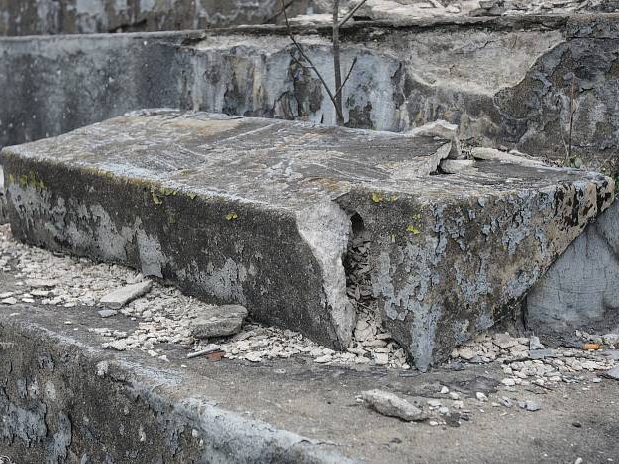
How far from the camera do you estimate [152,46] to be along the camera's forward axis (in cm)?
418

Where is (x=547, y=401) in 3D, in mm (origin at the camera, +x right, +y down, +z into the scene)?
(562, 401, 2002)

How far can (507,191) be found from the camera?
2.23 meters

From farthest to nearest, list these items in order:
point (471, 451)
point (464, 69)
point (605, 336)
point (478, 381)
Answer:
point (464, 69) > point (605, 336) > point (478, 381) > point (471, 451)

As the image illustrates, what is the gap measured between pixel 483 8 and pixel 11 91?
10.9 feet

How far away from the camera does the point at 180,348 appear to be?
2.31 m

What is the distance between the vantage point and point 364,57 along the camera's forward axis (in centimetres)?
328

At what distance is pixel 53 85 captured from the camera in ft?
16.0

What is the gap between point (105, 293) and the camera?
2790mm

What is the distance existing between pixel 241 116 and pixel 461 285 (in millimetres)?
1584

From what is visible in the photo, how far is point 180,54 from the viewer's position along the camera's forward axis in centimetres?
404

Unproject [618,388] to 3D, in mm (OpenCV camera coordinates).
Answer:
(767, 390, 2109)

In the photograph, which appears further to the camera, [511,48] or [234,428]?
[511,48]

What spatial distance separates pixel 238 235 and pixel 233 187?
19 cm

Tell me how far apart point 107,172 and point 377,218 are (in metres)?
1.14

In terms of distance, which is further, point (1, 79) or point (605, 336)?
point (1, 79)

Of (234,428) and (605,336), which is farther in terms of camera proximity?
(605,336)

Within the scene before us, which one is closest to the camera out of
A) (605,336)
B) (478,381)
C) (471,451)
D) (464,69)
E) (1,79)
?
(471,451)

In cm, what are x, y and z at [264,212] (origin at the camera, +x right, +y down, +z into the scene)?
(-12, -5, 231)

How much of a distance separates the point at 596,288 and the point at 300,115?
1485 mm

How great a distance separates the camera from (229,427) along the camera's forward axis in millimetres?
1861

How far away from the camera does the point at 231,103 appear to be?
382 cm

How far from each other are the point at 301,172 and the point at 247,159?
298mm
